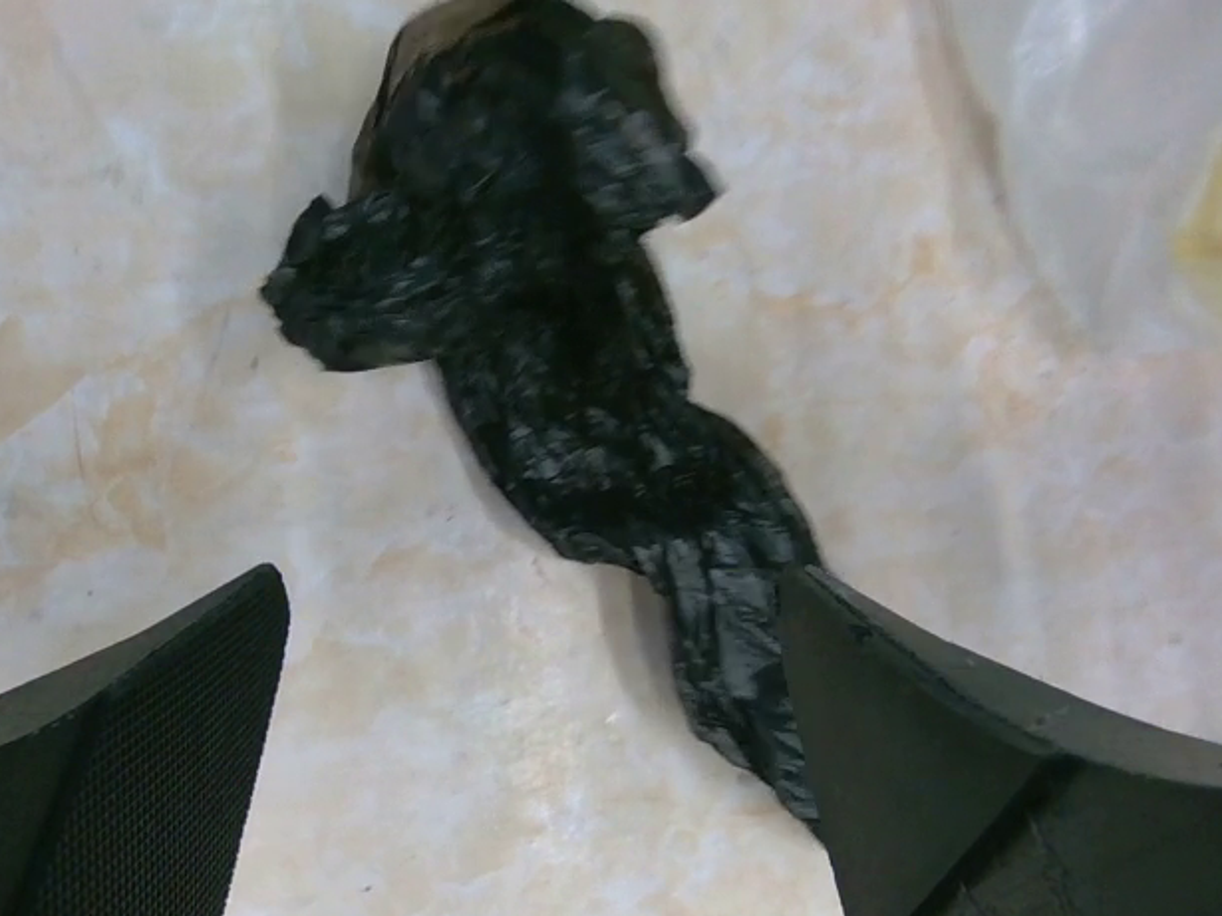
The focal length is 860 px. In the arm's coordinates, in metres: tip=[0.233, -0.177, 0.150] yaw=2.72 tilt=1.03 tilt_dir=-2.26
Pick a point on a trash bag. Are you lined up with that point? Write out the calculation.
Trash bag: pixel (1171, 104)
Spot straight below the gripper: (363, 577)
Offset right in the picture ≈ 0.297 m
Offset up in the picture ≈ 0.187 m
Picture right, in the arm's axes = (cos(yaw), sin(yaw)) = (cos(2.72), sin(2.72)) = (-0.912, 0.409)
Picture up, in the arm's axes = (-sin(yaw), cos(yaw)) = (-0.409, -0.912)
Move = offset right × picture right + offset up × picture up = 0.297 × (-0.912, 0.409) + 0.187 × (-0.409, -0.912) = (-0.347, -0.049) m
New position = tip + move = (0.233, -0.177) + (-0.347, -0.049) = (-0.114, -0.226) m
Distance to move = √((-0.347)² + (-0.049)²) = 0.350 m
Lined up (within 0.02 m)? 0.350 ≥ 0.02, so no
